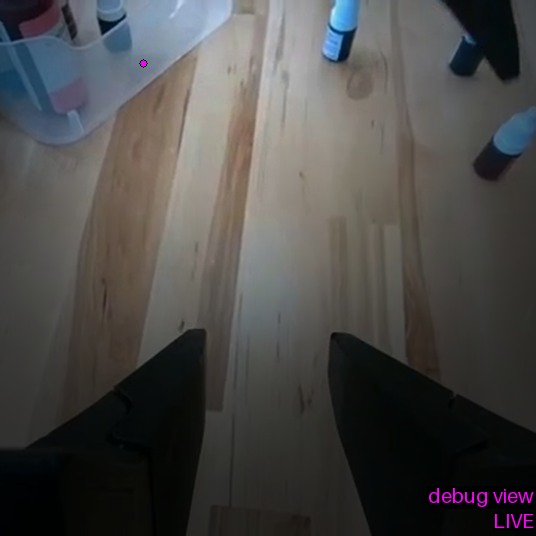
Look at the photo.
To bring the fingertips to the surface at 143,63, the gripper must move 3 inches left, 3 inches up and 9 inches forward.
